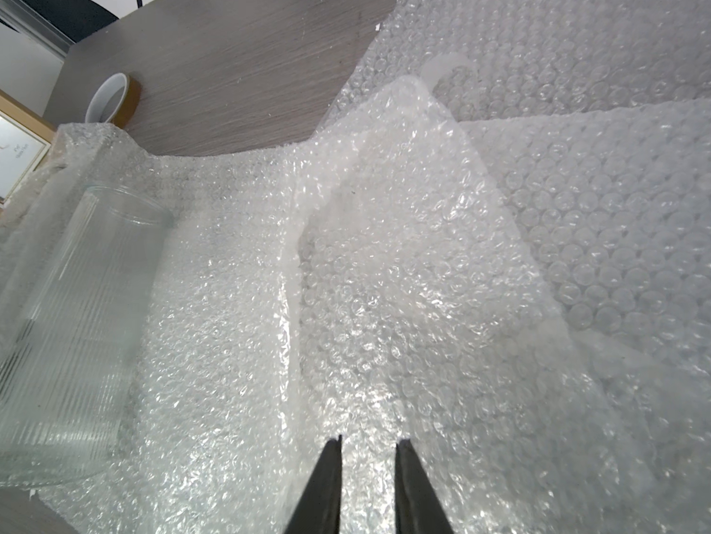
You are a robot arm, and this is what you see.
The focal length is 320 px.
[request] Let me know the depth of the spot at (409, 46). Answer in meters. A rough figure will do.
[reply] ~0.24 m.
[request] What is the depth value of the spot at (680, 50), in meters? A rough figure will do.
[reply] ~0.15 m.
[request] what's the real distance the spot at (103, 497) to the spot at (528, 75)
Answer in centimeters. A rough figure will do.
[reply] ~41 cm.
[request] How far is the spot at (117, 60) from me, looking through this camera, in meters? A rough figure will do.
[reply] ~0.52 m.
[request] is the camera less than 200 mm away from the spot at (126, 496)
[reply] Nope.
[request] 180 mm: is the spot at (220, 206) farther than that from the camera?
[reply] Yep.
